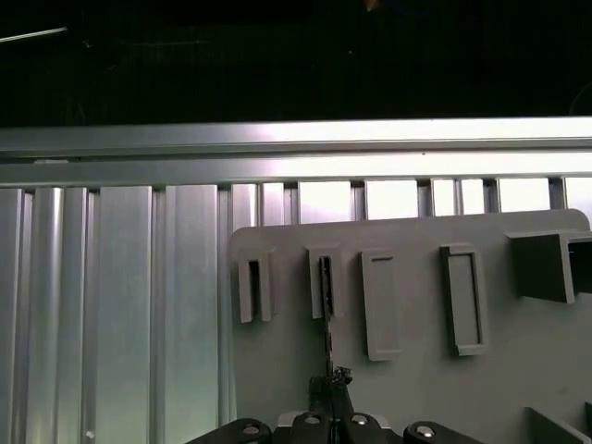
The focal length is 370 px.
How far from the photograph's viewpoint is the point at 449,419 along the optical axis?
194 mm

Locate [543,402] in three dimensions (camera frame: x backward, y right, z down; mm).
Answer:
(-202, 138, 98)

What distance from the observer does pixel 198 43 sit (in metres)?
1.00

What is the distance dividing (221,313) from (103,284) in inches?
2.79

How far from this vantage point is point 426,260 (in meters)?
0.21

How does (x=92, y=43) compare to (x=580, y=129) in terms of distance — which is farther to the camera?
(x=92, y=43)

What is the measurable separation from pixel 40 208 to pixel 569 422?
32.5 cm

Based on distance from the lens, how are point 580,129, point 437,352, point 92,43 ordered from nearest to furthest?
point 437,352, point 580,129, point 92,43

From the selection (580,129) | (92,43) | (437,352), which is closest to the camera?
(437,352)

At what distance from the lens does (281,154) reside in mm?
217

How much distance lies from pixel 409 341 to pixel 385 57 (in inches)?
38.84

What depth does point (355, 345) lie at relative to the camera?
0.20 m

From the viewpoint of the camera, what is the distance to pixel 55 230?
21.3 centimetres

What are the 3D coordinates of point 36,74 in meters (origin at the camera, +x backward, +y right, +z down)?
(-0.990, -0.705, -0.417)

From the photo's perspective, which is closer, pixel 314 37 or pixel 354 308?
pixel 354 308

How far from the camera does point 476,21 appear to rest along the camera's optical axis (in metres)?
1.02

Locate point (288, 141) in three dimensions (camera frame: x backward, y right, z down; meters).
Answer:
(-0.216, -0.004, -0.050)

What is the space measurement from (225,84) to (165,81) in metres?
0.16

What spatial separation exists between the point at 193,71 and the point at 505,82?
2.820ft

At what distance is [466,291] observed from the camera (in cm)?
19.6

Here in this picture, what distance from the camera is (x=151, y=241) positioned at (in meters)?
0.21

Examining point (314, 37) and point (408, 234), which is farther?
point (314, 37)

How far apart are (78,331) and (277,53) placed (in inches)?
37.63
